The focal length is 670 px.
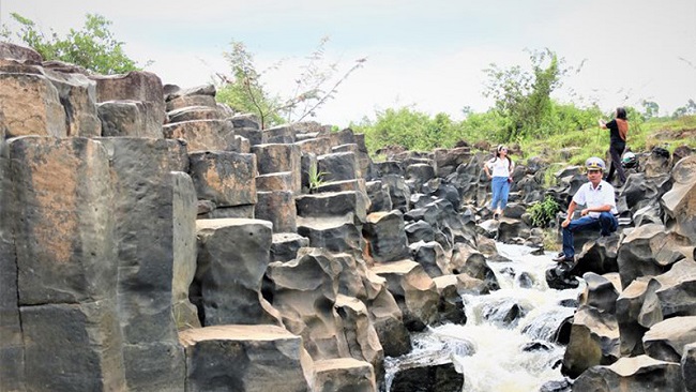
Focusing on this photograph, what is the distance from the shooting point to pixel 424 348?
27.6 ft

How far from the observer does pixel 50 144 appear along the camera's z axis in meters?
4.25

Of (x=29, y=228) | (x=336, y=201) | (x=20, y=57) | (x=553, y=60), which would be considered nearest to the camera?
(x=29, y=228)

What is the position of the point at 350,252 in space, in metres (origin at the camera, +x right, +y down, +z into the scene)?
(0.03, 0.72, 8.51)

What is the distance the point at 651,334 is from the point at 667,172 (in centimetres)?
811

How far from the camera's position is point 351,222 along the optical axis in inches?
342

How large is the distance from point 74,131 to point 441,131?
25.2m

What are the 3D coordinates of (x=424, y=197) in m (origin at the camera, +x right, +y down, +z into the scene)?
(1.56, 0.03, 13.59)

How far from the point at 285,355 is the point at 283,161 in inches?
152

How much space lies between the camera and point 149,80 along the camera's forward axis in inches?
296

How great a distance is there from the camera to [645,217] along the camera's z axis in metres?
9.27

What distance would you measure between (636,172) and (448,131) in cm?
1544

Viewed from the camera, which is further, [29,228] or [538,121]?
[538,121]

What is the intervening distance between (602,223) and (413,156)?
1279 centimetres

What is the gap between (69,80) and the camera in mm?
5215

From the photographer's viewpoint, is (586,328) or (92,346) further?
(586,328)

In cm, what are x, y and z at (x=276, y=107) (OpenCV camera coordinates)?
(-165, -204, 1545)

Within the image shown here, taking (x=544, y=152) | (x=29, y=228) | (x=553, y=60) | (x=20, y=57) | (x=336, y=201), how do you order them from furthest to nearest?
(x=553, y=60)
(x=544, y=152)
(x=336, y=201)
(x=20, y=57)
(x=29, y=228)

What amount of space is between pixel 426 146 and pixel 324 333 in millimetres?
22180

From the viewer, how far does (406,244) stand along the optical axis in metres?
9.83

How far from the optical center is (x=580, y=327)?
745cm

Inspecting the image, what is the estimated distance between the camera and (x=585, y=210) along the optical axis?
10.2 m
